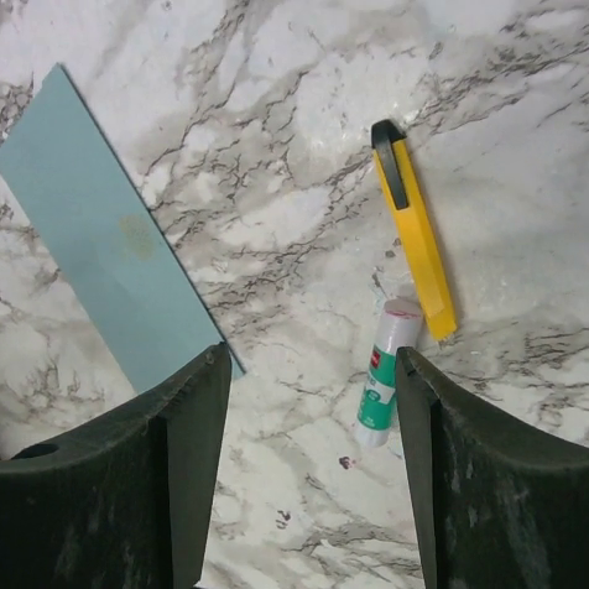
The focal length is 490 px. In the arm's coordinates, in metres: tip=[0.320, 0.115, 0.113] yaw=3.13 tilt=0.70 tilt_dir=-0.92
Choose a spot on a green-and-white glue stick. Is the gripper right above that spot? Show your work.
Green-and-white glue stick: at (402, 316)
Where the gripper would land: (410, 276)
Error right in the picture ≈ 0.000 m
Error up in the picture ≈ -0.017 m
Picture right, in the arm's axes = (cos(yaw), sin(yaw)) = (cos(3.13), sin(3.13)) = (-1.000, 0.012)
Picture up, in the arm's axes = (-sin(yaw), cos(yaw)) = (-0.012, -1.000)
Move = error right × picture right + error up × picture up = 0.000 × (-1.000, 0.012) + (-0.017) × (-0.012, -1.000) = (0.000, 0.017) m
Target = tip + move = (0.320, 0.115) + (0.000, 0.017) = (0.320, 0.132) m
Length of the move = √(0.000² + 0.017²) = 0.017 m
Lined up (within 0.02 m)? 0.017 < 0.02, so yes
